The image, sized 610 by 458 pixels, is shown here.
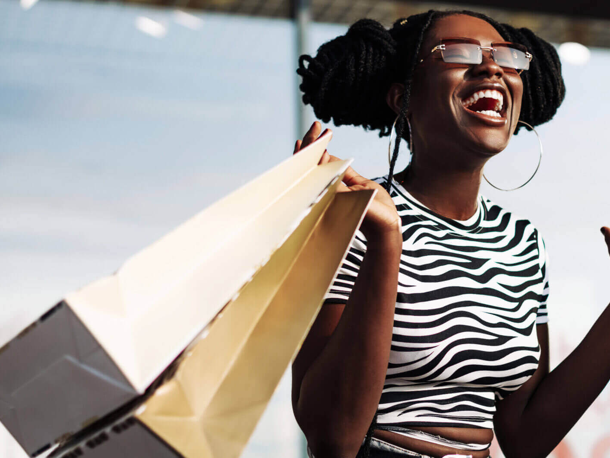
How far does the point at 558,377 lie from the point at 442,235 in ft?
1.05

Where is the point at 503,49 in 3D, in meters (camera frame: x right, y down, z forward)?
(0.31, -0.28, 1.28)

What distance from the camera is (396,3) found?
3192mm

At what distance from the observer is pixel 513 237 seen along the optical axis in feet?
4.54

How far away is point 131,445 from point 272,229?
0.24 metres

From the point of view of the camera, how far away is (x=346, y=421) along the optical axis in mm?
1050

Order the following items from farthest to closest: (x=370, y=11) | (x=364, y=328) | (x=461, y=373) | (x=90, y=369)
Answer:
(x=370, y=11)
(x=461, y=373)
(x=364, y=328)
(x=90, y=369)

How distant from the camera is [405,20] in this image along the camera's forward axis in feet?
4.65

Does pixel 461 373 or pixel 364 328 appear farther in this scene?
pixel 461 373

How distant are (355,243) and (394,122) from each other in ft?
0.79

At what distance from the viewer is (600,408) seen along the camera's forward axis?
306 cm

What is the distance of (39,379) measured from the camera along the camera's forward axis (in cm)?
63

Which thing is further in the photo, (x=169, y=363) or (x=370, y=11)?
(x=370, y=11)

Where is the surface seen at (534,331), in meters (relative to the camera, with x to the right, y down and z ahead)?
(0.38, 0.17, 1.33)

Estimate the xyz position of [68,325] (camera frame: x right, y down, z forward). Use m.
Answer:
(-0.17, 0.07, 0.60)

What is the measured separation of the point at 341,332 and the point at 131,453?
1.37 ft

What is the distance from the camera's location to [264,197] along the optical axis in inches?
31.6

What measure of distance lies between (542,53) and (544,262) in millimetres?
377

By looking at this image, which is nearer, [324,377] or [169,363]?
[169,363]

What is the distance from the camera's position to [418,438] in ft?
3.76

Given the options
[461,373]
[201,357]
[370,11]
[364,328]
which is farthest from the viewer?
[370,11]

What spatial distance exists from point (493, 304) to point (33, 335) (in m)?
0.78

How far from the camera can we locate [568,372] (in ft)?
4.35
